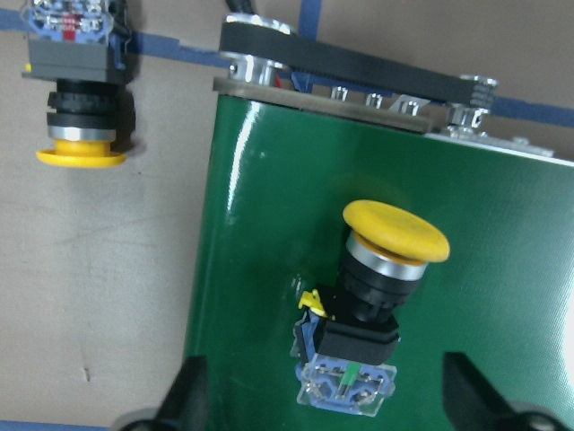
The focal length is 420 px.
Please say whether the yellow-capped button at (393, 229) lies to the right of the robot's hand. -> Yes.
